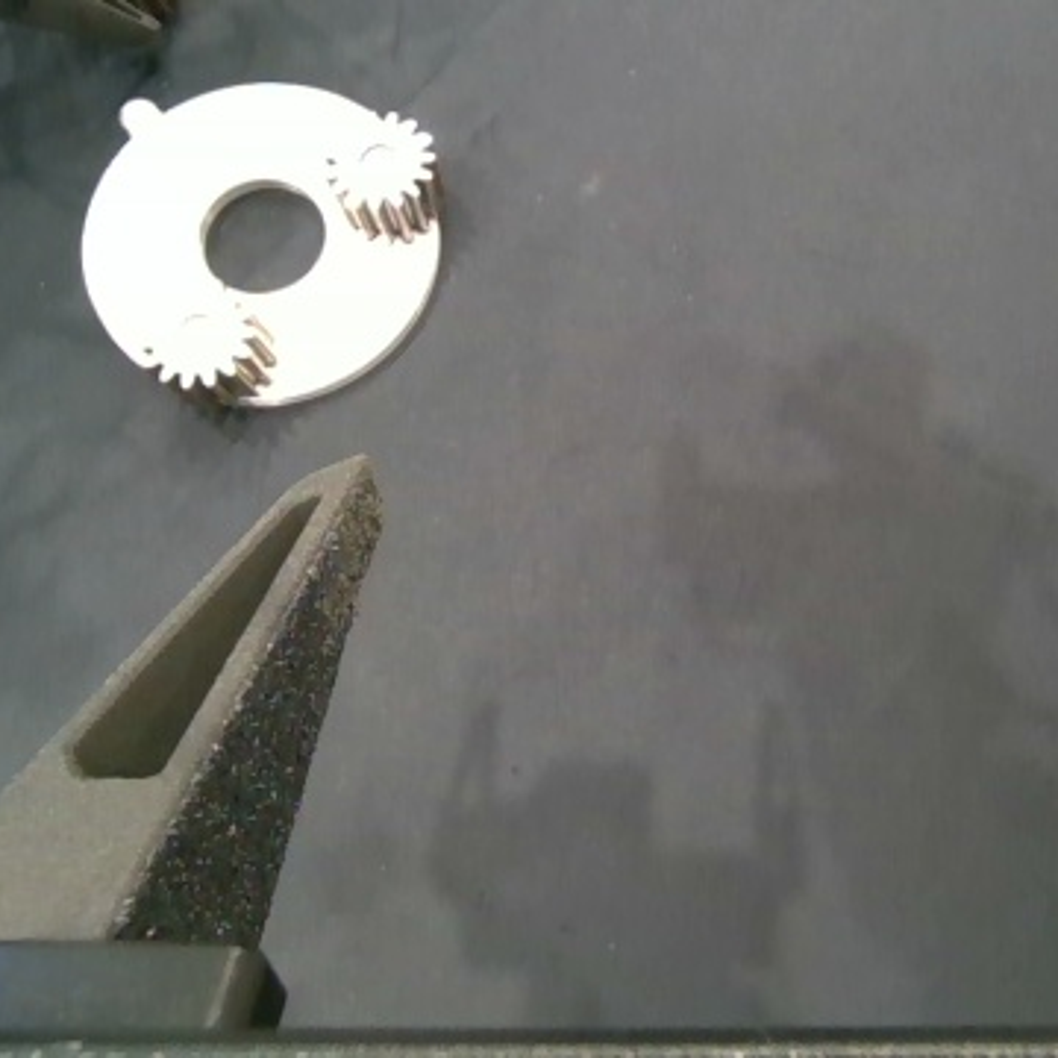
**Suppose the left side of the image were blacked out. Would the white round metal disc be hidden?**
yes

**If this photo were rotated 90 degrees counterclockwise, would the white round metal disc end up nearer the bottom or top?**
bottom

